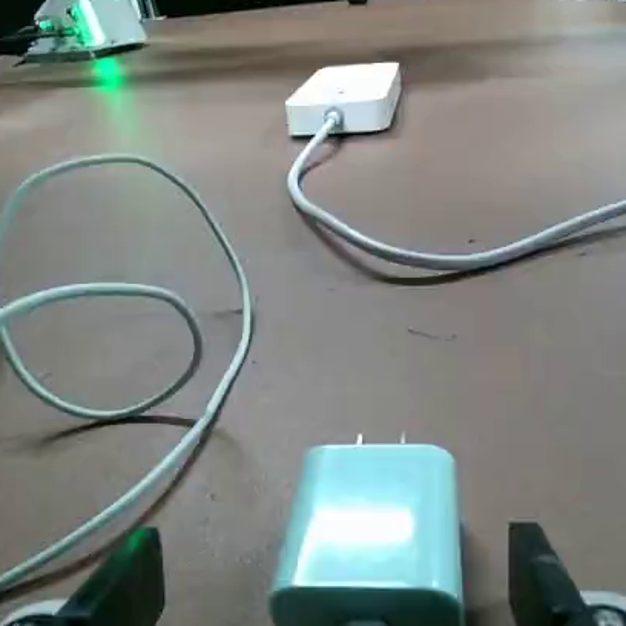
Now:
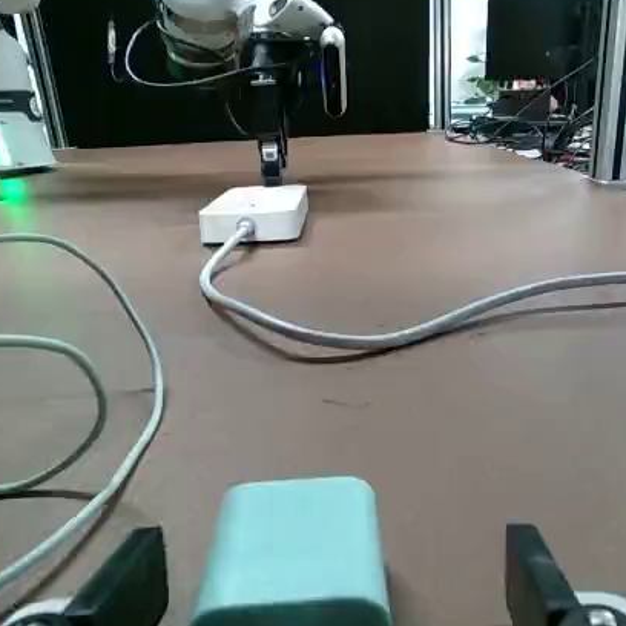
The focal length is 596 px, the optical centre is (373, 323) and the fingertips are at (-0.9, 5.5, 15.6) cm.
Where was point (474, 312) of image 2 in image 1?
[579, 227]
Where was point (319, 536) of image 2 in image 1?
[394, 513]
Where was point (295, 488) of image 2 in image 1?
[374, 455]
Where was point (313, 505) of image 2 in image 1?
[390, 477]
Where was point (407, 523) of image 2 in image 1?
[487, 479]
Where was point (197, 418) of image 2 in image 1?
[284, 346]
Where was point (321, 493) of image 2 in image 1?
[398, 464]
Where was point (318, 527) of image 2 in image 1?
[393, 503]
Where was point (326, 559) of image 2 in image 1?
[399, 541]
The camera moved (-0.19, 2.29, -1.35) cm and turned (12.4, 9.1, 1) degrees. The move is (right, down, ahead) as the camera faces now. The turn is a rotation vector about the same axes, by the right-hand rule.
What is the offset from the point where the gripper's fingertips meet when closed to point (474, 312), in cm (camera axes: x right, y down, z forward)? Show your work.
Same point in image 1: (579, 227)
Lens distortion: small
Corrected for the turn = (579, 227) rotated by (-12.4, -9.1, -1) degrees = (475, 356)
Shift in y = 356 - 312 = 44 px
Pixels from centre = 356 - 323 = 33 px
Depth = (focal length · move down - pixels from centre · move ahead) / shift = (596 · 2.29 - 33 · (-1.35)) / 44 = (1364.84 - (-44.55)) / 44 = 1409.39 / 44 = 32.0 cm
Right of the camera = (x - centre x) · depth / focal length = (474 - 373) · 32.0 / 596 = 5.4 cm
Down from the camera = (y - centre y) · depth / focal length = (312 - 323) · 32.0 / 596 = -0.6 cm
Offset = (right, down, depth) - fingertips = (5.4, -0.6, 32.0) - (-0.9, 5.5, 15.6) = (6.3, -6.1, 16.4) cm
Between the fingers? no
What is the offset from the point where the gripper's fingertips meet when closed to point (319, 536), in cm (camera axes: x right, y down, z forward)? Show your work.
Same point in image 1: (394, 513)
Lens distortion: small
Corrected for the turn = (394, 513) rotated by (-12.4, -9.1, -1) degrees = (301, 671)
Shift in y = 671 - 536 = 135 px
Pixels from centre = 671 - 323 = 348 px
Depth = (focal length · move down - pixels from centre · move ahead) / shift = (596 · 2.29 - 348 · (-1.35)) / 135 = (1364.84 - (-469.8)) / 135 = 1834.64 / 135 = 13.6 cm
Right of the camera = (x - centre x) · depth / focal length = (319 - 373) · 13.6 / 596 = -1.2 cm
Down from the camera = (y - centre y) · depth / focal length = (536 - 323) · 13.6 / 596 = 4.9 cm
Offset = (right, down, depth) - fingertips = (-1.2, 4.9, 13.6) - (-0.9, 5.5, 15.6) = (-0.3, -0.6, -2.0) cm
Between the fingers? yes
